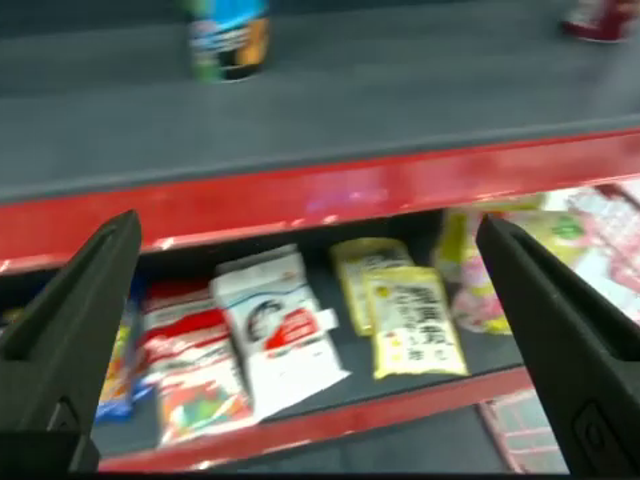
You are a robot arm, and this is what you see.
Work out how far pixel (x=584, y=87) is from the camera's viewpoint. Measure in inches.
15.3 in
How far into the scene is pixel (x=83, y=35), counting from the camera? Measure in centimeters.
44.9 cm
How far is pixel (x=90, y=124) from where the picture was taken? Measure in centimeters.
31.4 cm
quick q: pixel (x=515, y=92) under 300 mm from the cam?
No
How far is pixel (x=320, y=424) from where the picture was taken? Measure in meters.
0.600 m
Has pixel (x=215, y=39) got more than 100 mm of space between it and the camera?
Yes
